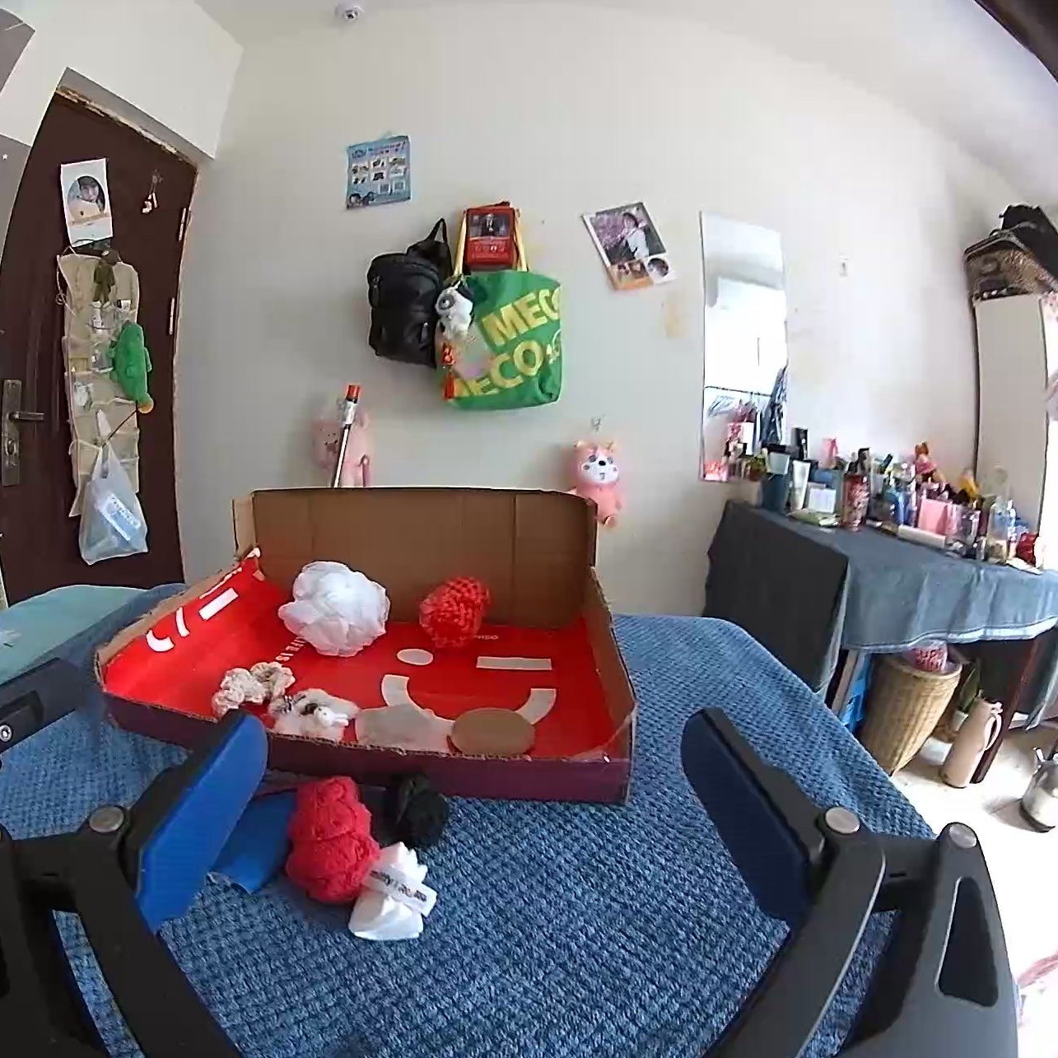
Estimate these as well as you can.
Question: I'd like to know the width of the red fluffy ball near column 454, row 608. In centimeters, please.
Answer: Around 6.9 cm.

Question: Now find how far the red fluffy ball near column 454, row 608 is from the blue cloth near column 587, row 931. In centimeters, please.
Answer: Around 29.8 cm.

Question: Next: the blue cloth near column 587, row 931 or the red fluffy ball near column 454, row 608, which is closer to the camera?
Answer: The blue cloth.

